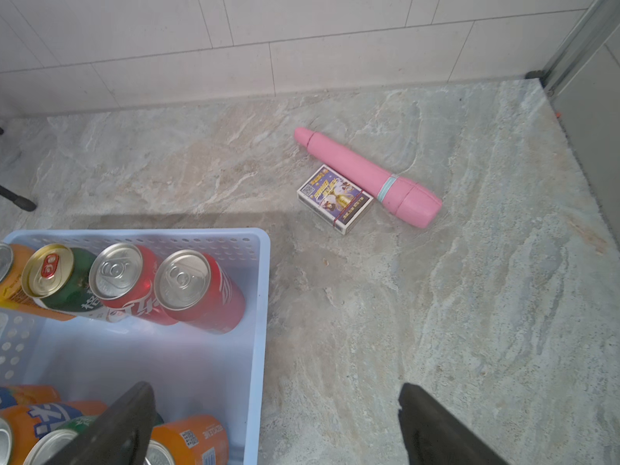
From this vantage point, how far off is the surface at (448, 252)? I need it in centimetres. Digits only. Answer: 35.6
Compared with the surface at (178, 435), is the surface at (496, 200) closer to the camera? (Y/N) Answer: N.
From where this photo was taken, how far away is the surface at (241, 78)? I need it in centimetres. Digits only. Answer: 46.8
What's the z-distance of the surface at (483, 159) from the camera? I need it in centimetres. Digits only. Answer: 41.7
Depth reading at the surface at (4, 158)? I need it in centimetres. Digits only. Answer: 46.4
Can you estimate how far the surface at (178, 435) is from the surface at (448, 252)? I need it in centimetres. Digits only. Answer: 34.8
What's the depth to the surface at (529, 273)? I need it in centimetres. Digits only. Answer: 34.4
